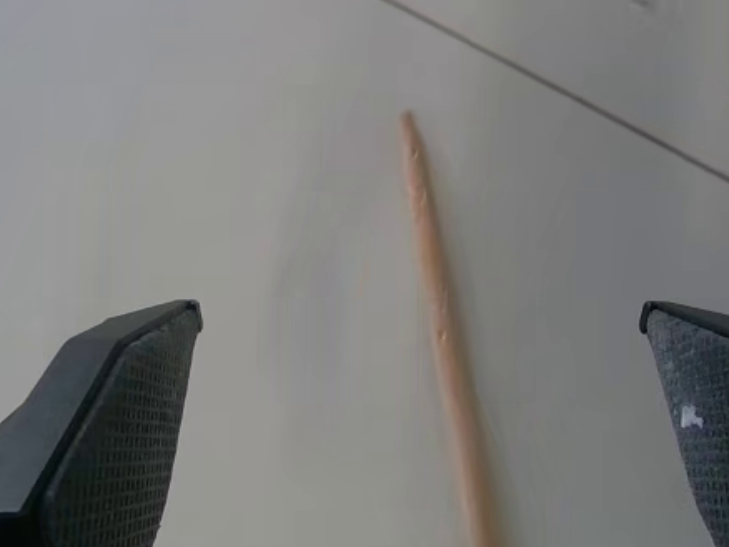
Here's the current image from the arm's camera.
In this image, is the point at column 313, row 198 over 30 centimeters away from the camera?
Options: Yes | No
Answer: No
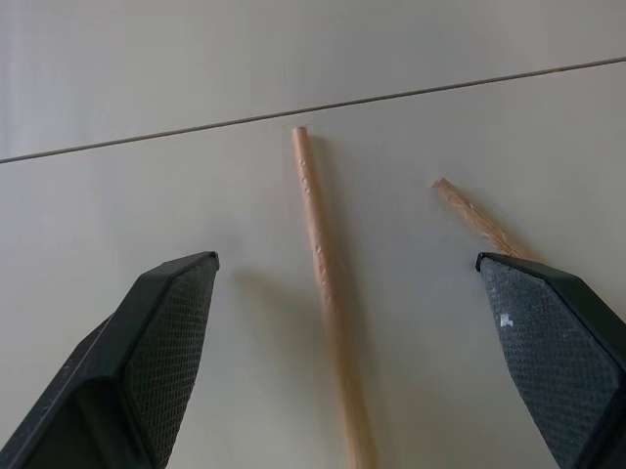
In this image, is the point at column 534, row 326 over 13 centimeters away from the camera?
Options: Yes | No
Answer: No
